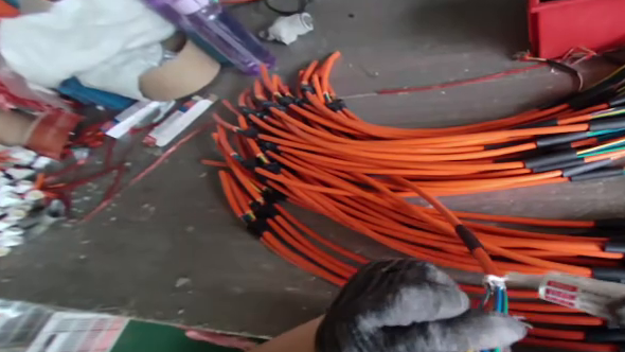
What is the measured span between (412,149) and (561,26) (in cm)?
32.3

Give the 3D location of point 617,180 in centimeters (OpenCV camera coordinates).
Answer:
(36.6, -0.4, 31.9)

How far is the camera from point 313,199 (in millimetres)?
535

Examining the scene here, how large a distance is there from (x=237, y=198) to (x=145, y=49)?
1.741 ft

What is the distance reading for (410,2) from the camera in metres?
0.782

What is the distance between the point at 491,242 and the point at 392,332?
9.93 inches

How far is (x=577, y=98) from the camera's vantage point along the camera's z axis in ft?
1.337

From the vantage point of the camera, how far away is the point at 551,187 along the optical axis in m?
0.368

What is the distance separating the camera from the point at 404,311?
12.7 centimetres

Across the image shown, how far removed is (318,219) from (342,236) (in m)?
0.059

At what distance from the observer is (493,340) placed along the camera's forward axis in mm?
112

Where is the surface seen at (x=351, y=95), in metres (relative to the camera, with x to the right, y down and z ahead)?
(0.078, -0.206, 0.707)

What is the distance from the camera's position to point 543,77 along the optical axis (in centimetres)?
48.3

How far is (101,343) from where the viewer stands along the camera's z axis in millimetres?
1829

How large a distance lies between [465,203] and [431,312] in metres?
0.344

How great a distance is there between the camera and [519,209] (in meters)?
0.379

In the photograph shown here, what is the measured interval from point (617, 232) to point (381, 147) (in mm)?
361

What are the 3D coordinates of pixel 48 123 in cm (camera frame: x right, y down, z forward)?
(-64.0, -16.2, 124.7)
